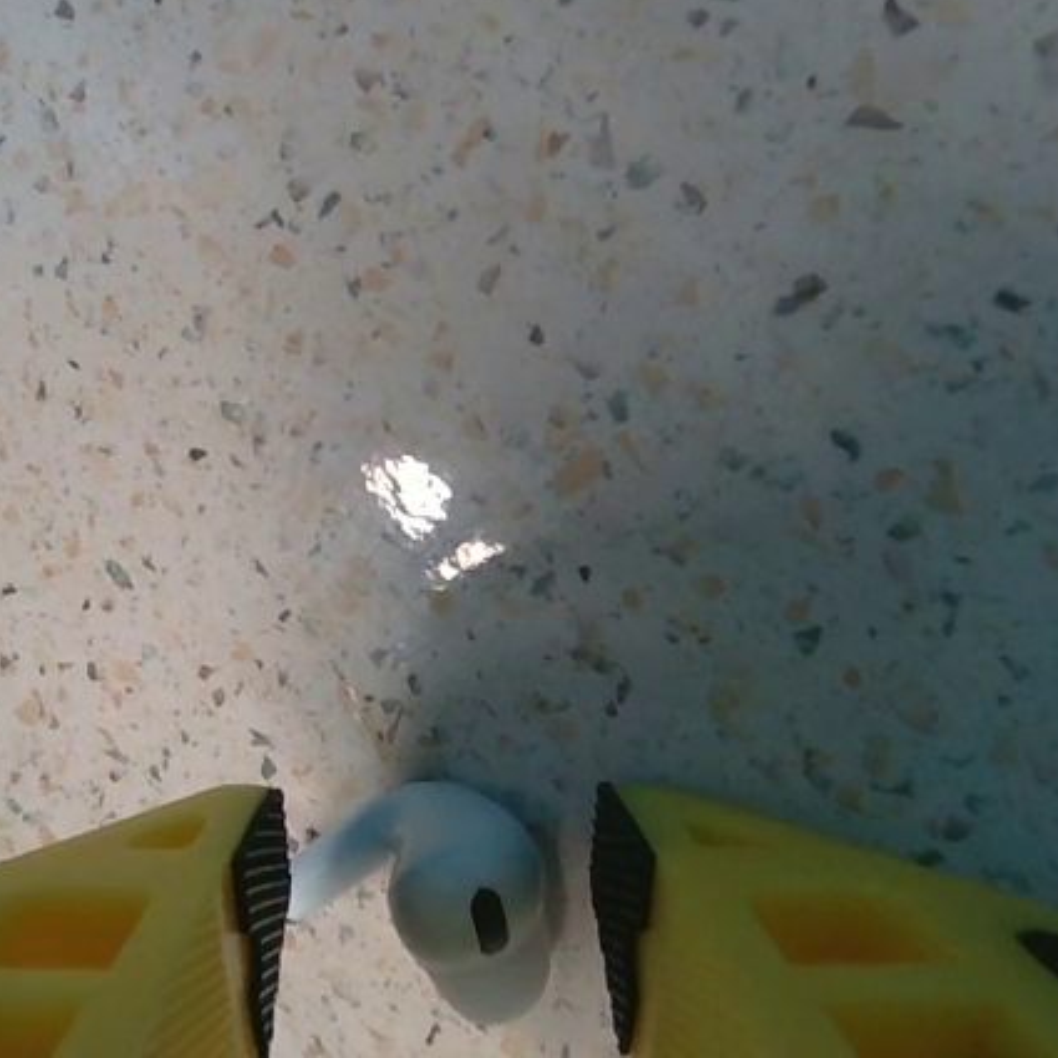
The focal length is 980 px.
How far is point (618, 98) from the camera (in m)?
0.084
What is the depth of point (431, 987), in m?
0.105
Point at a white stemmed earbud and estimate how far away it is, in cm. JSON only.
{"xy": [461, 889], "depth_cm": 8.9}
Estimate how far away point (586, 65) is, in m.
0.085
